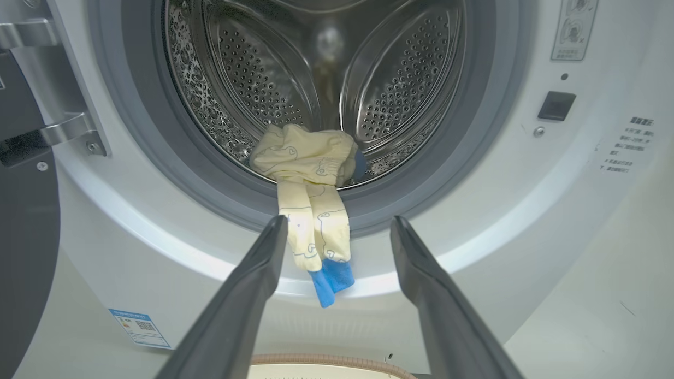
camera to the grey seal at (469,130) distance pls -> 21.5 cm
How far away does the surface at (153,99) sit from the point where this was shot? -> 23.4 cm
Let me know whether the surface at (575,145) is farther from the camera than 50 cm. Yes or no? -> no
